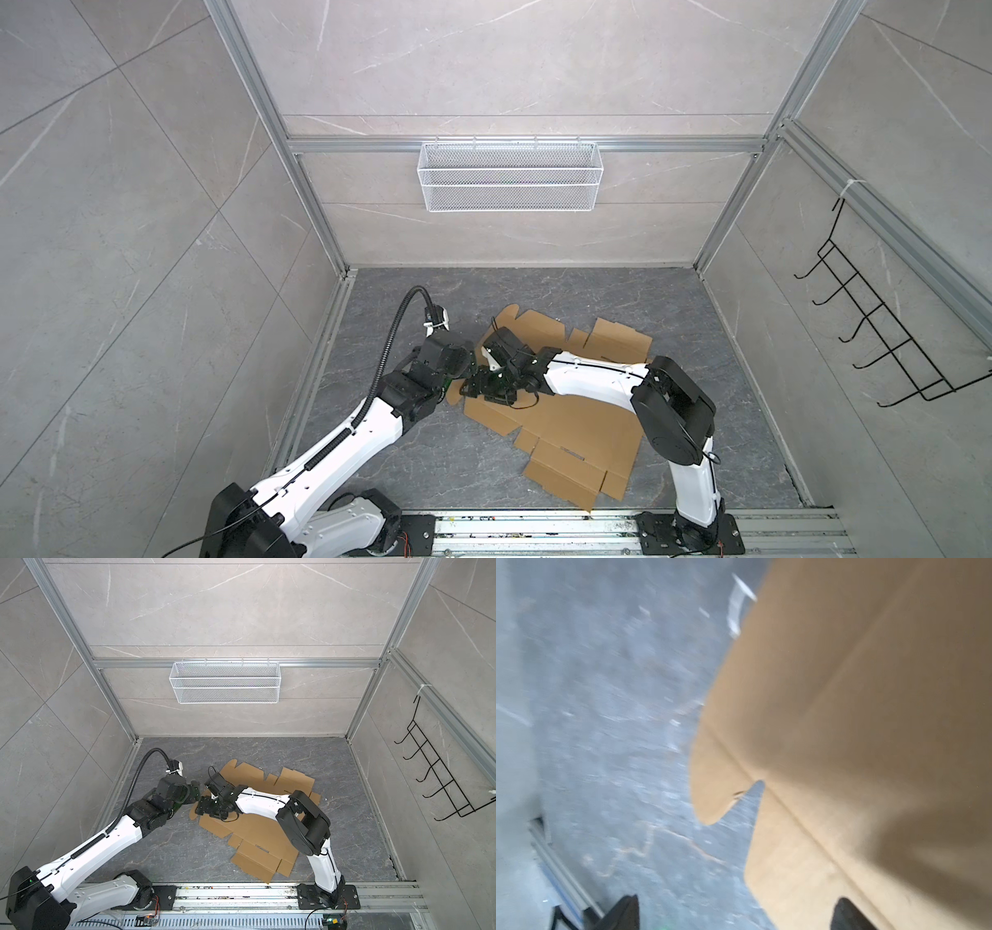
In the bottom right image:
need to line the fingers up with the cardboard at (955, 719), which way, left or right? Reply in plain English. Compared with the jaws, the cardboard at (955, 719) is off to the right.
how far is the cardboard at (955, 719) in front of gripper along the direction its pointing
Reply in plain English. The axial distance from the jaws to the cardboard at (955, 719) is 2.1 cm.
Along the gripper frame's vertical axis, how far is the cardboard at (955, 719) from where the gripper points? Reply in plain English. The TCP, moving up or down in the tool frame to center on the cardboard at (955, 719), needs to go 5.7 cm up.
